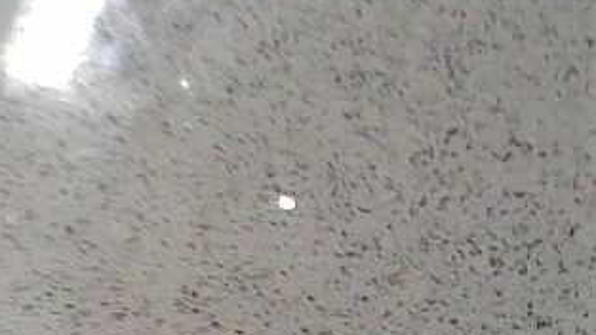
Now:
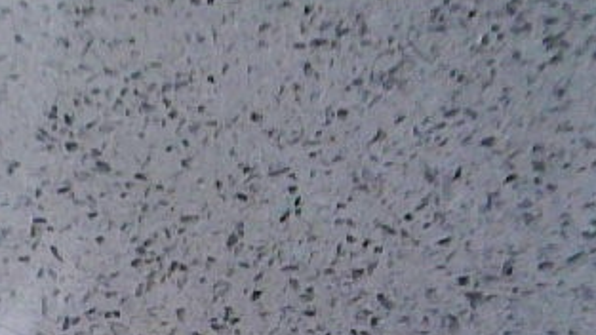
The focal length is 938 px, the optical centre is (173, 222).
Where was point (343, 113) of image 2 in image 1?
[365, 298]
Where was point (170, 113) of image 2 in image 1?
[257, 293]
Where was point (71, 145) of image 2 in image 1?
[196, 310]
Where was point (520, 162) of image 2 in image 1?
out of view
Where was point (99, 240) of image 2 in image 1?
out of view
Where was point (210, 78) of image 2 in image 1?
[282, 273]
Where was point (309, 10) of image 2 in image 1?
[344, 234]
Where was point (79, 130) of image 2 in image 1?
[200, 301]
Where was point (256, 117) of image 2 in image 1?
[311, 298]
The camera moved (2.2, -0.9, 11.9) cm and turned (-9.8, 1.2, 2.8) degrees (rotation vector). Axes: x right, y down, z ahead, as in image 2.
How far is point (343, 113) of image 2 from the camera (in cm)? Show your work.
Same point in image 1: (365, 298)
Lens distortion: small
Corrected for the turn = (365, 298) rotated by (9.8, -1.2, -2.8) degrees = (344, 128)
Shift in y = 128 - 113 = 15 px
Pixels from centre = 128 - 222 = -94 px
Depth = (focal length * move down - pixels from centre * move ahead) / shift = (938 * (-0.9) - (-94) * 11.9) / 15 = (-844.2 - (-1118.6)) / 15 = 274.4 / 15 = 18.3 cm
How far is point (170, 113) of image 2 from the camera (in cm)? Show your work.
Same point in image 1: (257, 293)
Lens distortion: small
Corrected for the turn = (257, 293) rotated by (9.8, -1.2, -2.8) degrees = (237, 129)
Shift in x = 237 - 170 = 67 px
Pixels from centre = 237 - 173 = 64 px
Depth = (focal length * move right - pixels from centre * move ahead) / shift = (938 * 2.2 - 64 * 11.9) / 67 = (2063.6 - 761.6) / 67 = 1302 / 67 = 19.4 cm
